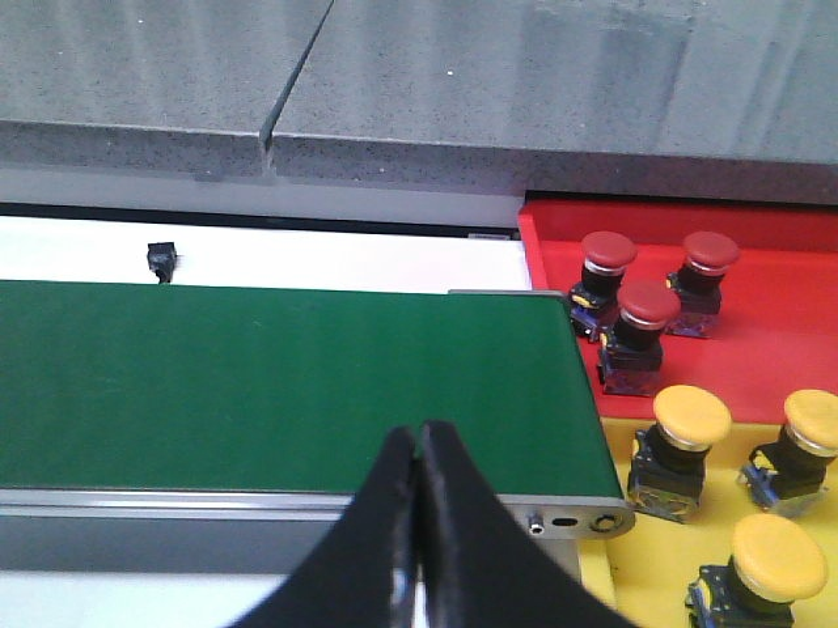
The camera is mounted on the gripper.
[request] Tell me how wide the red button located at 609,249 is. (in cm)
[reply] 3.5cm wide.
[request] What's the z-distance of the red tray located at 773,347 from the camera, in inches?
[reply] 19.1in or so.
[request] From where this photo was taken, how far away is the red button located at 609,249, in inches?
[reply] Roughly 17.6in.
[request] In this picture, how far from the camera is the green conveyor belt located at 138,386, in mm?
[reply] Around 341mm.
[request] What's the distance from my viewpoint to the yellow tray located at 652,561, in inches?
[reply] 13.7in.
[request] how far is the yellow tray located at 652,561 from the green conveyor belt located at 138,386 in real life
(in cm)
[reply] 28.9cm
